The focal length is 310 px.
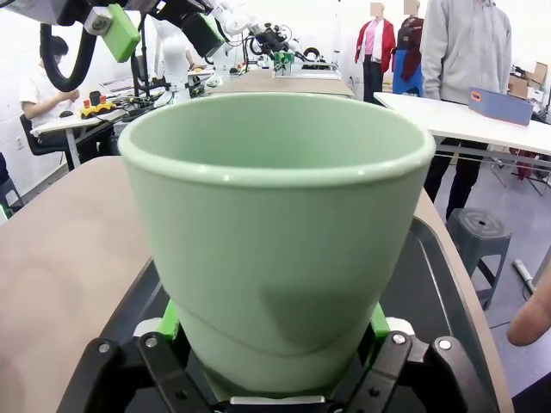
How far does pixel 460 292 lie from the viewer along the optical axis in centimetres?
21.8

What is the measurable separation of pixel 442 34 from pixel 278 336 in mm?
1527

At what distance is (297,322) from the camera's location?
0.07 metres

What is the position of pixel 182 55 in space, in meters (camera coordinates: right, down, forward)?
(-0.432, -0.726, 1.260)

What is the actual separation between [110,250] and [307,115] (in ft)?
0.87

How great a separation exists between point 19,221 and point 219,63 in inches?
78.08

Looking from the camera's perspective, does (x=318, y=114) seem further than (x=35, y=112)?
No

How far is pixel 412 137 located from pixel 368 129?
0.99 inches

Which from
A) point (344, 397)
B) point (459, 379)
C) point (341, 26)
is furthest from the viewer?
point (341, 26)

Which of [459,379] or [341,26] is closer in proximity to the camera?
[459,379]

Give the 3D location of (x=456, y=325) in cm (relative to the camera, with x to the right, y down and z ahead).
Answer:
(13.7, 8.5, 19.8)

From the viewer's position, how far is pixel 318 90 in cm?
120.3

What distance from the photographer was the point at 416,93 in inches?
112.89

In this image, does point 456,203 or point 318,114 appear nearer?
point 318,114

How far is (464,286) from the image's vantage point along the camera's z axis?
24.1 cm

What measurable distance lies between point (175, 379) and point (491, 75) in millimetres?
1604

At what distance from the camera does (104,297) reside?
23.6 centimetres

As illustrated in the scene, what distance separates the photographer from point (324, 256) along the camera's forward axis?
2.27 inches

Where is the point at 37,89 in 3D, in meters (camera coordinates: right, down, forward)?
(-1.754, -0.909, 1.671)

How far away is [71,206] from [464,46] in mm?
1527

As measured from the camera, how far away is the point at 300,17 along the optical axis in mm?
3250

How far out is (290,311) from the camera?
0.216ft

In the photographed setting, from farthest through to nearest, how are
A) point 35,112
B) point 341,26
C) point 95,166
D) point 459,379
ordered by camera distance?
point 341,26 → point 35,112 → point 95,166 → point 459,379
